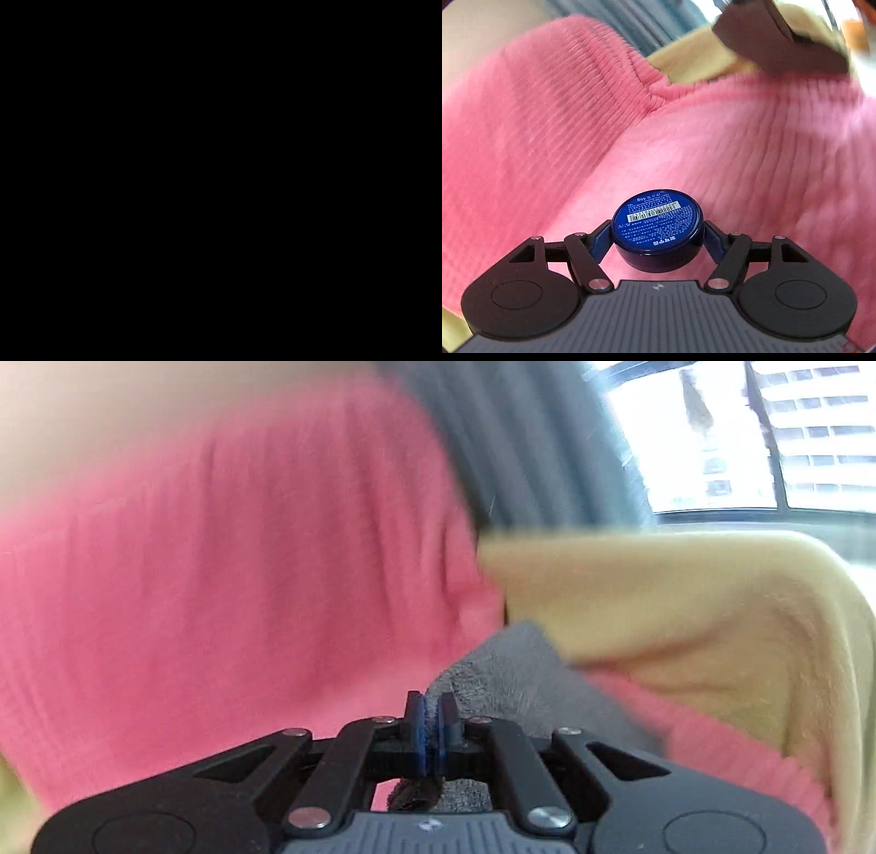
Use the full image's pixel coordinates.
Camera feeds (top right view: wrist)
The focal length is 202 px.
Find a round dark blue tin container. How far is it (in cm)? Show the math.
Position in the image: (657, 229)
Edge pixels: (612, 235), (704, 226)
Apparent span = sqrt((704 - 612)**2 + (235 - 226)**2) = 92 px
Actual span ~ 5.7 cm
Depth = focal length * actual span / apparent span = 202 * 5.7 / 92 = 12.5 cm
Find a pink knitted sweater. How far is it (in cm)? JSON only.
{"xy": [578, 136], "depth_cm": 42.9}
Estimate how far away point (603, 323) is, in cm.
4.3
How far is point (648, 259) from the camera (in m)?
0.11
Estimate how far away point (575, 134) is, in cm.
42.4
